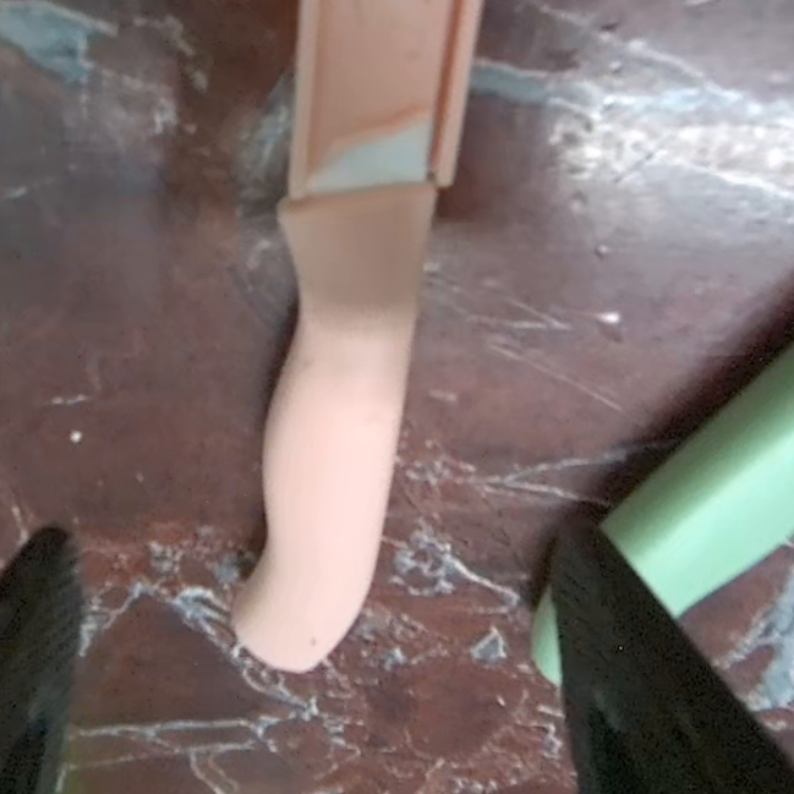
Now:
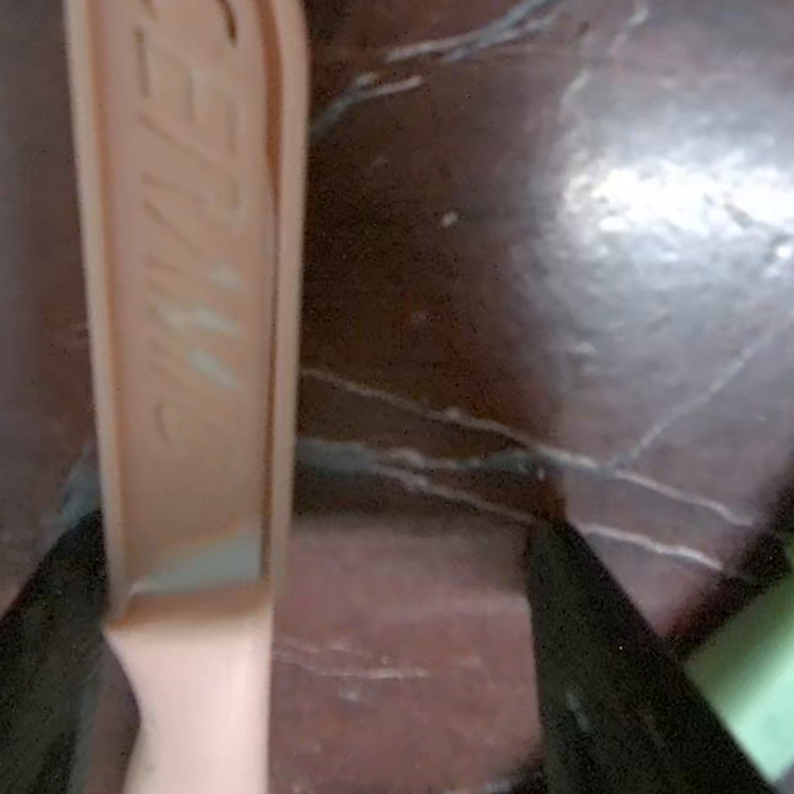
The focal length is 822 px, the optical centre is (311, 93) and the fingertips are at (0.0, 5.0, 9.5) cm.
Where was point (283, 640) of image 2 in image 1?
[440, 280]
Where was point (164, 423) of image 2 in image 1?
[360, 0]
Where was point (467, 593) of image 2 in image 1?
[619, 243]
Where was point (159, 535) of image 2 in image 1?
[340, 125]
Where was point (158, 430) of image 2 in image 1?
[354, 6]
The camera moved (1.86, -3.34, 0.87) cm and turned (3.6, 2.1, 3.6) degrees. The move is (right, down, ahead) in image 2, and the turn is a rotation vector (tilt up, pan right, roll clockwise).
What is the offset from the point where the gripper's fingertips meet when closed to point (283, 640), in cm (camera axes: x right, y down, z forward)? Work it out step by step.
Match in image 1: (440, 280)
Lens distortion: small
With the camera's turn undone = (440, 280) rotated by (-3.6, -2.1, -3.6) degrees = (424, 326)
Parallax in y = 326 - 640 = -314 px
Pixels from centre = 326 - 93 = 233 px
Depth = (focal length * move down - pixels from centre * move ahead) / parallax = (822 * (-3.34) - 233 * 0.87) / (-314) = (-2745.48 - 202.71) / (-314) = -2948.19 / (-314) = 9.4 cm
Right of the camera ≈ -0.3 cm
Down from the camera ≈ 5.8 cm
From the fingertips = (right, down, depth) - fingertips = (-0.3, 5.8, 9.4) - (0.0, 5.0, 9.5) = (-0.3, 0.8, -0.1) cm
Between the fingers? yes
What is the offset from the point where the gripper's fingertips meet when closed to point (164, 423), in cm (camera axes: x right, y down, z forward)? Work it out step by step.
Match in image 1: (360, 0)
Lens distortion: small
With the camera's turn undone = (360, 0) rotated by (-3.6, -2.1, -3.6) degrees = (325, 50)
Parallax in y = 50 - 423 = -373 px
Pixels from centre = 50 - 93 = -43 px
Depth = (focal length * move down - pixels from centre * move ahead) / parallax = (822 * (-3.34) - (-43) * 0.87) / (-373) = (-2745.48 - (-37.41)) / (-373) = -2708.07 / (-373) = 7.3 cm
Right of the camera ≈ -1.3 cm
Down from the camera ≈ 2.7 cm
From the fingertips = (right, down, depth) - fingertips = (-1.3, 2.7, 7.3) - (0.0, 5.0, 9.5) = (-1.3, -2.3, -2.2) cm
Between the fingers? no
